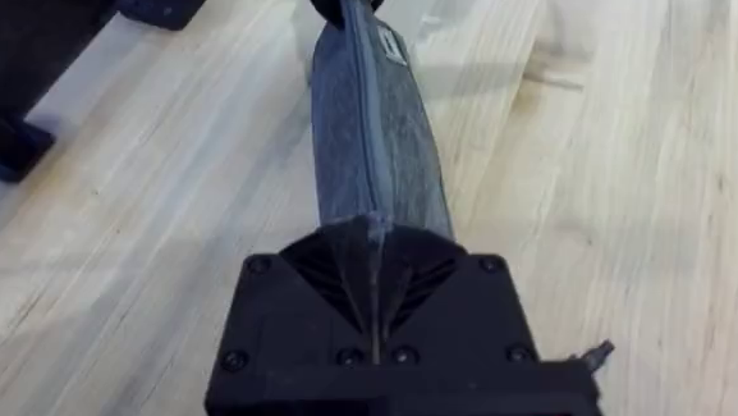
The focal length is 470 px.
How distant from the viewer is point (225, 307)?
0.298 meters

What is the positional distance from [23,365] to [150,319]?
0.261ft

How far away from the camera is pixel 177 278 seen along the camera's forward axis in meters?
0.309

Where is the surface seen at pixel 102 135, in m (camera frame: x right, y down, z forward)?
(-0.207, -0.057, 0.364)

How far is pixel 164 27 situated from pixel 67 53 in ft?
4.978

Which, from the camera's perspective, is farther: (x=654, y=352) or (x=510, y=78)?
(x=510, y=78)

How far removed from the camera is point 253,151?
0.347 meters

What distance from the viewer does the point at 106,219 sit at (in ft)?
1.087

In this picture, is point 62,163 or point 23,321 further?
point 62,163

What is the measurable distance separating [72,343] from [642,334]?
34.6cm

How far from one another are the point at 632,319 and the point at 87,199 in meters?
0.372

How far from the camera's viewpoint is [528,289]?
28.9cm

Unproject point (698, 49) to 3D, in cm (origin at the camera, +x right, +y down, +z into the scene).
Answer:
(25.6, -12.4, 35.8)

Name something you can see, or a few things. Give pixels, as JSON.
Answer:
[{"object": "pouch", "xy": [372, 137]}]

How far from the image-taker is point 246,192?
0.333 meters

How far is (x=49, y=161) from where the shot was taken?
0.356m

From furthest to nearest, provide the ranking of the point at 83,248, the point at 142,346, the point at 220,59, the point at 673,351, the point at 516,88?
the point at 220,59, the point at 516,88, the point at 83,248, the point at 142,346, the point at 673,351

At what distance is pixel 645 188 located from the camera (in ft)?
1.024
